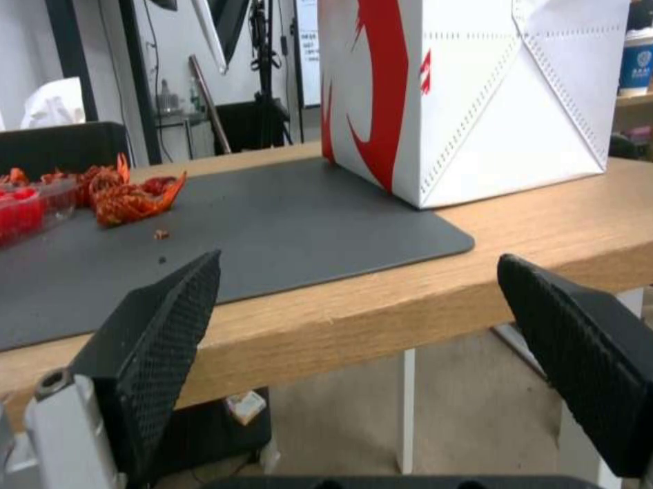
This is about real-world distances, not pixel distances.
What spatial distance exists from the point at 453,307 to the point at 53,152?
73.9 centimetres

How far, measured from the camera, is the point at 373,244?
0.721ft

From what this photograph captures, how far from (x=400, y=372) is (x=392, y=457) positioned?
0.875 ft

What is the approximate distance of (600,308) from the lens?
82 millimetres

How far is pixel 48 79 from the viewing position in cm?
82.0

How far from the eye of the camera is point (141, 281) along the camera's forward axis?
0.701 feet

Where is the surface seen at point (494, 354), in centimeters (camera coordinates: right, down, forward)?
(74.8, 37.0, 147.6)

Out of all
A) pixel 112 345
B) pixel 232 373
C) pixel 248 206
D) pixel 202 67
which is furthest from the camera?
pixel 202 67

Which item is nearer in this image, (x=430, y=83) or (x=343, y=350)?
(x=343, y=350)

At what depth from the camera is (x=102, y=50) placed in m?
0.965

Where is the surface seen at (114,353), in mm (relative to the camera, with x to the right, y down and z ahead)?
(-45, 18, 71)

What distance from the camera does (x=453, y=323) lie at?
0.550ft

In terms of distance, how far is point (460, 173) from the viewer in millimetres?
266

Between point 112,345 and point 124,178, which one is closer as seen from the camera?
point 112,345

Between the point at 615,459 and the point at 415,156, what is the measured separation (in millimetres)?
206

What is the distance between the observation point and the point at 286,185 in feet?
1.313

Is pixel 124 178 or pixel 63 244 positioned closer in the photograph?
pixel 63 244

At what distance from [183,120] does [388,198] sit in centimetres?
177.9

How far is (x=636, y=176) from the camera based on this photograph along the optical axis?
29.2 cm

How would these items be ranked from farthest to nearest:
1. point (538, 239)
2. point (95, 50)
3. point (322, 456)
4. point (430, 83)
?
point (322, 456) > point (95, 50) > point (430, 83) > point (538, 239)

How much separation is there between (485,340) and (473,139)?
1486mm

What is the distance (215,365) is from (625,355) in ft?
0.464

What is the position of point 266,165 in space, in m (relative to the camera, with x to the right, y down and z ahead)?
(-0.097, -0.096, 0.549)
